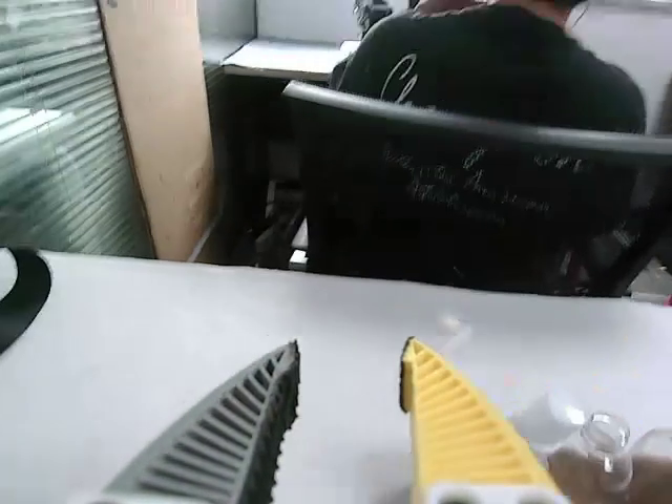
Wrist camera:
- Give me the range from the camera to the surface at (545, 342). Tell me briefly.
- Its depth is about 0.440 m.
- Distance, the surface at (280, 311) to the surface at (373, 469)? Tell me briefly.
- Looks like 0.173 m.
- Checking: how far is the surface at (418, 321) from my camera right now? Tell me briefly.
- Roughly 0.451 m from the viewpoint.
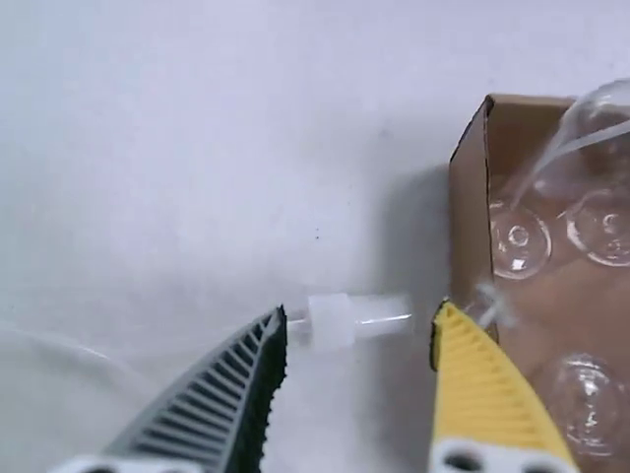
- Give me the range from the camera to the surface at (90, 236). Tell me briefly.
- Its depth is about 0.190 m.
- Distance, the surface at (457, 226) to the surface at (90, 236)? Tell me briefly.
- Looks like 0.157 m.
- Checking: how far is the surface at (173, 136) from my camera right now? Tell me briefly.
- Roughly 0.207 m from the viewpoint.
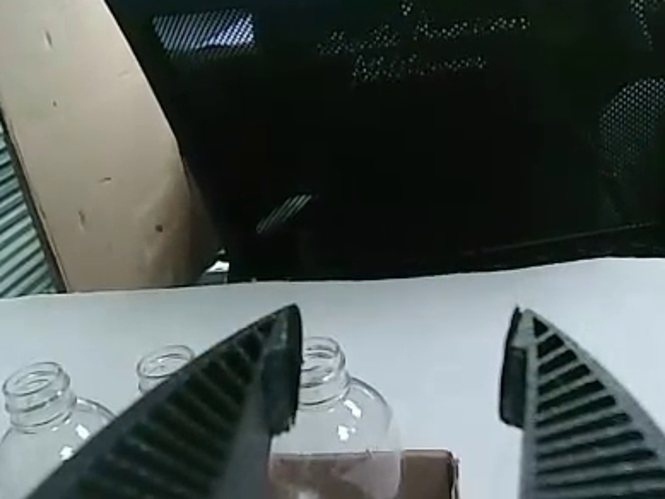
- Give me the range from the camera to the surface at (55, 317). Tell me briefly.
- Its depth is about 0.512 m.
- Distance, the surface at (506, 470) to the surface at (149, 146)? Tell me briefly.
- Looks like 1.104 m.
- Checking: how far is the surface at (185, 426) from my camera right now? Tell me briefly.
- Roughly 0.102 m from the viewpoint.
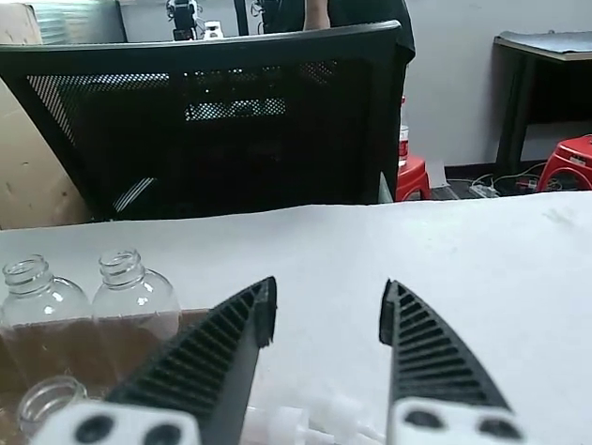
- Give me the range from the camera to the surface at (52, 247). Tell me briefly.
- Its depth is about 0.441 m.
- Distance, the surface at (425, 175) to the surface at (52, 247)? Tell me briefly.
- Looks like 1.374 m.
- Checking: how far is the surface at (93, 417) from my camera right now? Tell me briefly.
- Roughly 0.076 m from the viewpoint.
